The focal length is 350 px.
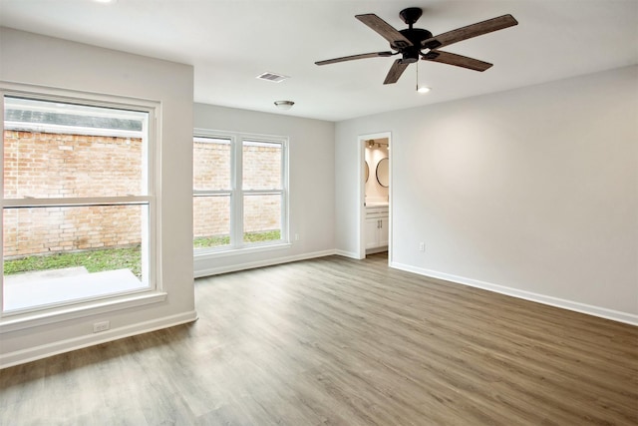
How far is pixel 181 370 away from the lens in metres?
2.62

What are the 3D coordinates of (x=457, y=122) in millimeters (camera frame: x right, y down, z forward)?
(1926, -1266, 4914)

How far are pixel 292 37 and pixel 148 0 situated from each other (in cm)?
105

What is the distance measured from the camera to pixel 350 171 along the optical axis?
6.55 meters

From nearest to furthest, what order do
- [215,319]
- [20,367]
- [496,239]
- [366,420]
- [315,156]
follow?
[366,420] < [20,367] < [215,319] < [496,239] < [315,156]

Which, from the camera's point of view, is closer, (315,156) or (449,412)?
(449,412)

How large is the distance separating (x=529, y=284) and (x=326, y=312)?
8.26 feet

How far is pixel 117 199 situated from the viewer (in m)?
3.28

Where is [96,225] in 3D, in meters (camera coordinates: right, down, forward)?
(-2.04, 0.12, 3.23)

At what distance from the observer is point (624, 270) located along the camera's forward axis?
3574 mm

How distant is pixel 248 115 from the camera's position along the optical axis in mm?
5680

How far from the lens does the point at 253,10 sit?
240 centimetres

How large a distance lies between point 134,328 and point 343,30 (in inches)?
124

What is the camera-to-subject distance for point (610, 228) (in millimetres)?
3650

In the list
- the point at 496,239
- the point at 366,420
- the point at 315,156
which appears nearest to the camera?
the point at 366,420

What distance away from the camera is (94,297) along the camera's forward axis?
310cm

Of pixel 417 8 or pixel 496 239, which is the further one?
pixel 496 239

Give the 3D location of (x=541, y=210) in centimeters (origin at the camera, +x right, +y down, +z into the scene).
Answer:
(262, -4, 414)

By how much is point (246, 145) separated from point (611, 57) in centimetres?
464

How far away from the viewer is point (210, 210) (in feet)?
17.8

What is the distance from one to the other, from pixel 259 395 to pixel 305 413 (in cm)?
36

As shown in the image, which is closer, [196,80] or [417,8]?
[417,8]

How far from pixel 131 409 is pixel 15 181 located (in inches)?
80.3
